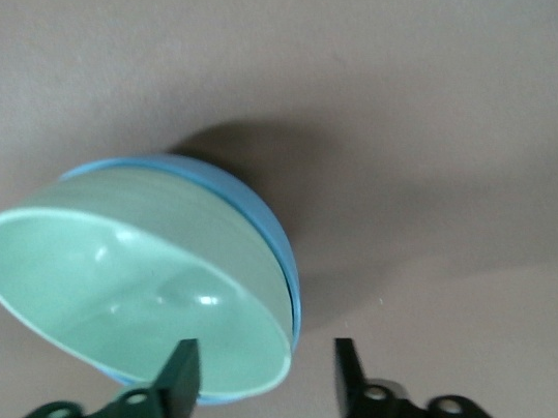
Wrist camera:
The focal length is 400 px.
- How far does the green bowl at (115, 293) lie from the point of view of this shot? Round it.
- Approximately 0.22 m.
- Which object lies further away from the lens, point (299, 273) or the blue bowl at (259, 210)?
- Point (299, 273).
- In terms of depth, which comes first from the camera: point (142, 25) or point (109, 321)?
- Point (142, 25).
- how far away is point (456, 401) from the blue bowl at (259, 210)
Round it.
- Approximately 0.10 m.
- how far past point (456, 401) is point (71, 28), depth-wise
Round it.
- Approximately 0.09 m.
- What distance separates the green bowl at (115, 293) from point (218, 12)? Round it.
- Approximately 0.16 m.
